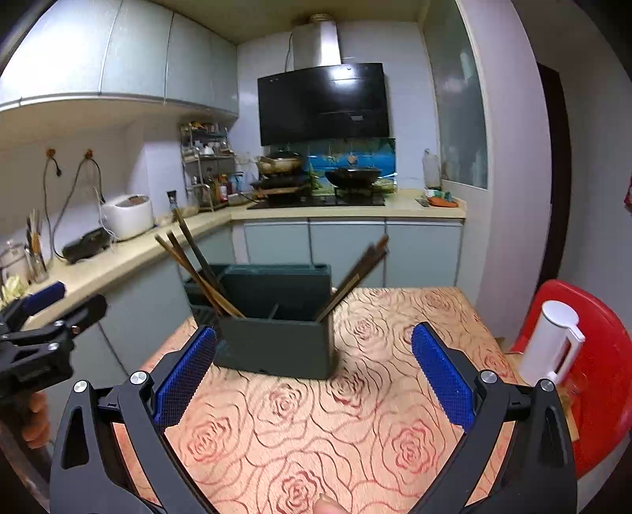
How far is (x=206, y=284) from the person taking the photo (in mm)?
293

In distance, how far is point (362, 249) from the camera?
115.2cm

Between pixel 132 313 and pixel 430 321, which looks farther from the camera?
pixel 132 313

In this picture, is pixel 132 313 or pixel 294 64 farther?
pixel 294 64

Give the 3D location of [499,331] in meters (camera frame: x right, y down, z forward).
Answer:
(0.845, 0.329, 0.833)

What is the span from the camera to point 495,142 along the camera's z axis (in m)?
0.597

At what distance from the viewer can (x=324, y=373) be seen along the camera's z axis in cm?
33.4

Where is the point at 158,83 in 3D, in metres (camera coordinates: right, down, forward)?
(-0.783, -0.890, 0.791)

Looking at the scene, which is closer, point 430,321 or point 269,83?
point 430,321

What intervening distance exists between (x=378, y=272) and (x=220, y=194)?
1107 mm

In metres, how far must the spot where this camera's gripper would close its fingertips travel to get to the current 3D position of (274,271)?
0.215

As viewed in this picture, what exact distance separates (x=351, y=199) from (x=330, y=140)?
52.6 centimetres

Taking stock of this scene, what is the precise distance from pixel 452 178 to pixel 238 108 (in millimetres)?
1568

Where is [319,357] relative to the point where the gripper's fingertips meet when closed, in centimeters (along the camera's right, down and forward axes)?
(0.7, 10.0, 19.2)

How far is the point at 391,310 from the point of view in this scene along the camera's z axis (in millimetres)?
501

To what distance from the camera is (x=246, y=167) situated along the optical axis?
1690 mm

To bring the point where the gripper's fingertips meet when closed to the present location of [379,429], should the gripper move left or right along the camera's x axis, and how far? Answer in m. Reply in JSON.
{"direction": "right", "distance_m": 0.082}

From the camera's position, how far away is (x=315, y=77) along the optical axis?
1.240m

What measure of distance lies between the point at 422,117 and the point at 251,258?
1415 mm

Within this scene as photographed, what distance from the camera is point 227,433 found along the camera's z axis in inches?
9.72

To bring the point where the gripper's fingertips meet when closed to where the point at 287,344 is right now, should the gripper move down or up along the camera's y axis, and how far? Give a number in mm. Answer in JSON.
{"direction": "down", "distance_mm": 80}

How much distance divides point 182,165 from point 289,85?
86.5cm

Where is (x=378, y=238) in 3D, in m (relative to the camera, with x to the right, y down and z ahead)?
(0.302, -0.098, 1.114)

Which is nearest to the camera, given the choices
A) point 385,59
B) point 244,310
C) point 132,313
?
point 244,310

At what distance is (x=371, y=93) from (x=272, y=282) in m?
1.432

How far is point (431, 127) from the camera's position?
51.07 inches

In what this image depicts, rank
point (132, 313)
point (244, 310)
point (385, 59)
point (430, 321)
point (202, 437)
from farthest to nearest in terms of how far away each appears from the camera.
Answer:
point (385, 59), point (132, 313), point (430, 321), point (244, 310), point (202, 437)
